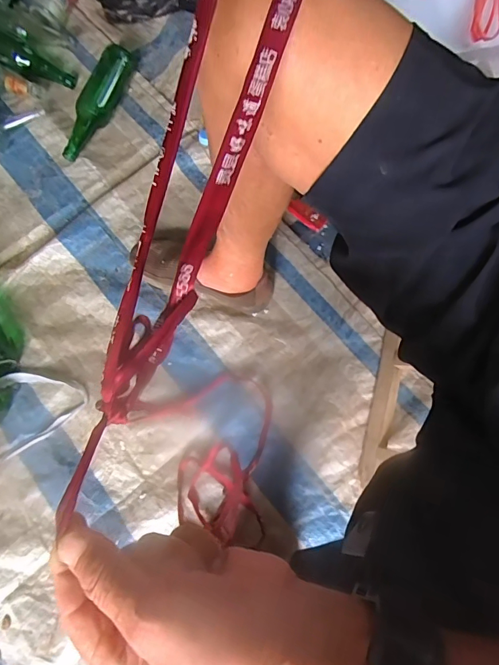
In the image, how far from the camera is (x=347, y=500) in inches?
27.03

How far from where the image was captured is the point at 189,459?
71.8 centimetres

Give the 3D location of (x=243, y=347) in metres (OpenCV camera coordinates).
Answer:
(-0.011, 0.028, 0.755)

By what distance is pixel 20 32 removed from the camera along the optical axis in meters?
0.906

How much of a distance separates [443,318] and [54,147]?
0.852m

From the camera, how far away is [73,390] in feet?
2.455

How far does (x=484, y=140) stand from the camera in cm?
31.7

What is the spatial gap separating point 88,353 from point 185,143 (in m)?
0.464

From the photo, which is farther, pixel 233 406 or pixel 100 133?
pixel 100 133

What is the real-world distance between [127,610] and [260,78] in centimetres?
31.5

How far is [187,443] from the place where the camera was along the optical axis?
724 millimetres

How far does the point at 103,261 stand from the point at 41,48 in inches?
21.58

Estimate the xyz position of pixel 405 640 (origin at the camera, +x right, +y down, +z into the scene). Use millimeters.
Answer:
(77, 152, 204)

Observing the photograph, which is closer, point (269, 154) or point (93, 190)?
point (269, 154)

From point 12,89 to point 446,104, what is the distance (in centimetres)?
94.0

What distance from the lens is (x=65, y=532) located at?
22.2cm

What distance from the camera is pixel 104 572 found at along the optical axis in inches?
8.13

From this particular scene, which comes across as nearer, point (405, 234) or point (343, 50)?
point (343, 50)

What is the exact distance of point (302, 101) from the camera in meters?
0.317

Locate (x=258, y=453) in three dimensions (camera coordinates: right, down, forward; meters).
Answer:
(0.017, 0.208, 0.716)

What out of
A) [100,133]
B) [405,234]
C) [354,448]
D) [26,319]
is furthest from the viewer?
[100,133]

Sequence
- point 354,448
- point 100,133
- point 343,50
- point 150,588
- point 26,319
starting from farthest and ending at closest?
point 100,133 → point 26,319 → point 354,448 → point 343,50 → point 150,588

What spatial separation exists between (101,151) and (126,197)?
134 mm
